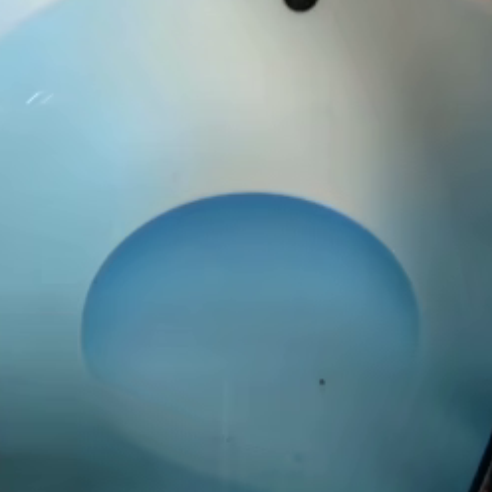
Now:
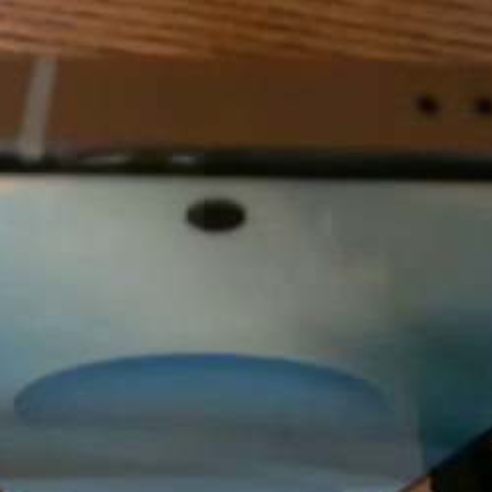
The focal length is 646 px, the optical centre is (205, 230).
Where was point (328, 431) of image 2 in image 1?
moved
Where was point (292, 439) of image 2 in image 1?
moved
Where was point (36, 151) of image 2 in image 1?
moved
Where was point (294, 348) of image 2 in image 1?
moved
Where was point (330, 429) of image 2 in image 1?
moved
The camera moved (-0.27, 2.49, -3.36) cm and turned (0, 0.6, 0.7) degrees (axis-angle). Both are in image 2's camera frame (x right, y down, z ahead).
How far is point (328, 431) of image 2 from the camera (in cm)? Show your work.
In image 1: it moved, so can't triangulate
Depth ≈ 7.3 cm
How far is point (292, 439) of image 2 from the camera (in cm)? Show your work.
In image 1: it moved, so can't triangulate
Depth ≈ 7.5 cm
